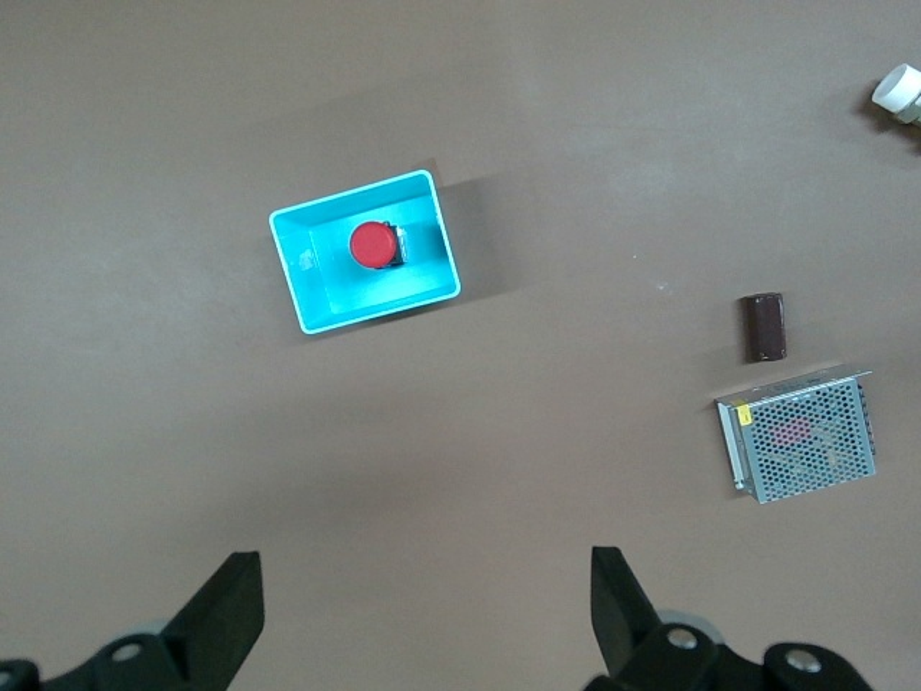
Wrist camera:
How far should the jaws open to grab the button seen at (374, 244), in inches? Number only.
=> 1.6
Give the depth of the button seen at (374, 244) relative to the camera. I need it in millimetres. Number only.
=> 461
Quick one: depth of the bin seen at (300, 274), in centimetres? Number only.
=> 49.7
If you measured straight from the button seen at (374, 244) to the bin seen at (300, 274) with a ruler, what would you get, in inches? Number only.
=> 3.3
